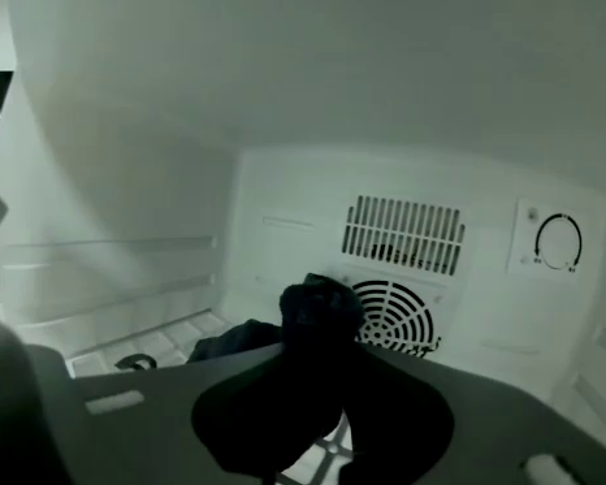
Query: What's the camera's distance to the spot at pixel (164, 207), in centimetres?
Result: 15.0 centimetres
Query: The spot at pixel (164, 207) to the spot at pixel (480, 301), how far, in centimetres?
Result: 25.5 centimetres
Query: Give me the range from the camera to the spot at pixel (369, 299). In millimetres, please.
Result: 136 millimetres
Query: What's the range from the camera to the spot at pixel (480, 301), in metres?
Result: 0.102 metres
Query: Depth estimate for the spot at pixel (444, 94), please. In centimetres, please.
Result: 6.4 centimetres
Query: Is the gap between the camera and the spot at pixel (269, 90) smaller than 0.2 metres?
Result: Yes
